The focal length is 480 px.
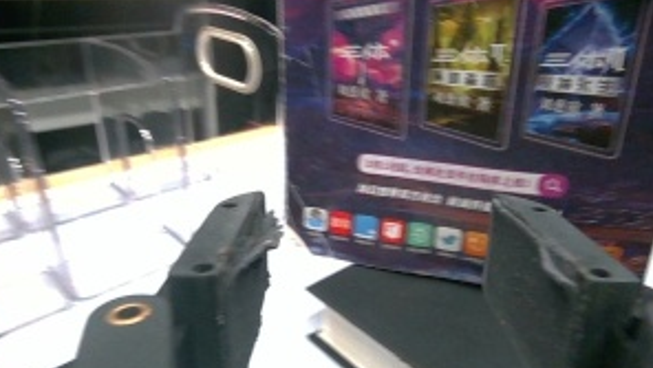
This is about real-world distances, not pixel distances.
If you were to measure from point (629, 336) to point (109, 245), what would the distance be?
329mm

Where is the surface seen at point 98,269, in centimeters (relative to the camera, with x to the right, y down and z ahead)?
(-14.7, 5.6, 30.8)

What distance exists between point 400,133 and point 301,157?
59 mm

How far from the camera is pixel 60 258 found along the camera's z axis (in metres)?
0.27

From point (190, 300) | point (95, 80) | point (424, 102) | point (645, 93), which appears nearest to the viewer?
point (190, 300)

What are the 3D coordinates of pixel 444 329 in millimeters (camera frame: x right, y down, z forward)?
(56, 69, 224)

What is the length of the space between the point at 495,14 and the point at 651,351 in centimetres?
18.4

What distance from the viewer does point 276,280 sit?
310 mm

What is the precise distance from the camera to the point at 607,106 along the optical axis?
20.5 centimetres

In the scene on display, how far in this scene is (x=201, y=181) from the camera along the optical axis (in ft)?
1.43

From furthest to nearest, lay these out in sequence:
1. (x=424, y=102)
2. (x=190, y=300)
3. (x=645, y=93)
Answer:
(x=424, y=102) → (x=645, y=93) → (x=190, y=300)

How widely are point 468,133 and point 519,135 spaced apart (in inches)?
0.92

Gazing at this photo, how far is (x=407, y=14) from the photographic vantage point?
23.0 cm

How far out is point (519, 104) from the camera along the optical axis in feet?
0.72

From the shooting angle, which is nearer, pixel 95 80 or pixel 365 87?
pixel 365 87

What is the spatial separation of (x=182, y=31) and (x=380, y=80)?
227 mm

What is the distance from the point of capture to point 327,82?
256 millimetres

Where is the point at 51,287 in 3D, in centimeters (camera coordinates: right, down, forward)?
(-16.6, 6.3, 28.8)

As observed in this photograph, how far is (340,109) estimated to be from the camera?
25.7 cm

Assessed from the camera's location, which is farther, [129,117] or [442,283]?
[129,117]

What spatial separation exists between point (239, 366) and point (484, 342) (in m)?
0.17

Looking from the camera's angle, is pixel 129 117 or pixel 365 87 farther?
pixel 129 117

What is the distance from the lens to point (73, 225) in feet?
1.17
